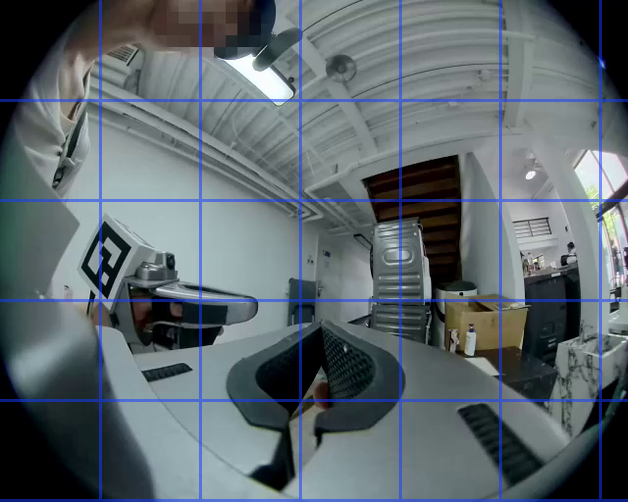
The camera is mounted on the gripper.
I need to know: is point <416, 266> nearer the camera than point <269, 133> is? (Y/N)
Y
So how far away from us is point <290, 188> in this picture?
Approx. 6.3 ft
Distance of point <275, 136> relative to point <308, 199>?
Approx. 3.6 ft
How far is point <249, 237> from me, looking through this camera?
Approx. 6.1 ft
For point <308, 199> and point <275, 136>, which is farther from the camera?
Point <308, 199>
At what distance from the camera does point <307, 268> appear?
Approx. 8.9 ft
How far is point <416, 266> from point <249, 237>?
Approx. 6.4 ft
